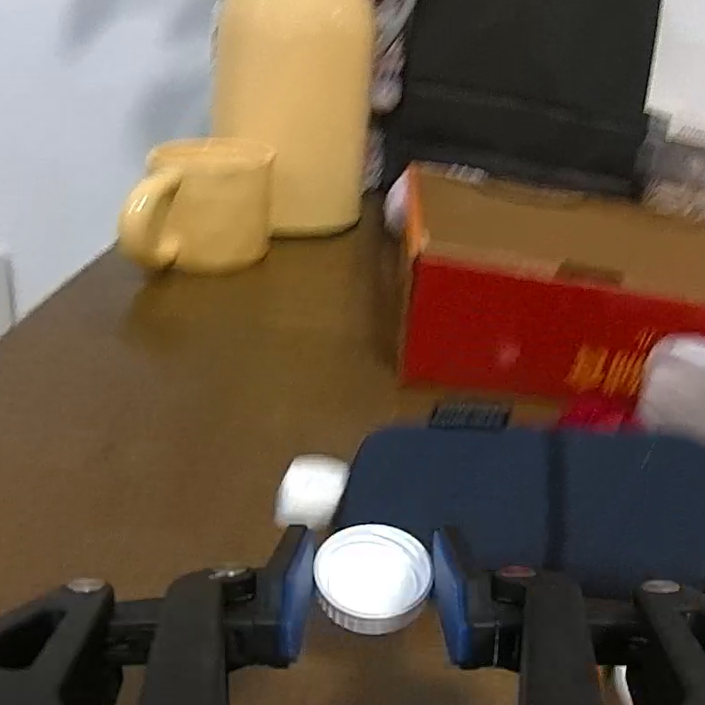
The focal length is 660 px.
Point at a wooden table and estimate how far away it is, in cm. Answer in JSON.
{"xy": [124, 420], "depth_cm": 28.8}
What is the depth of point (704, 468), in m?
0.21
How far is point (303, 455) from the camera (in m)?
0.28
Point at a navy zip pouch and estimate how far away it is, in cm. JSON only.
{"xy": [550, 500], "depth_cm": 20.9}
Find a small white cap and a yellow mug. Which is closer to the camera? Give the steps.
Small white cap: at (372, 576), depth: about 13.8 cm
Yellow mug: at (208, 216), depth: about 43.5 cm
Depths: 13.8 < 43.5
Closer to the camera: small white cap
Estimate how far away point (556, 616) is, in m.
0.09
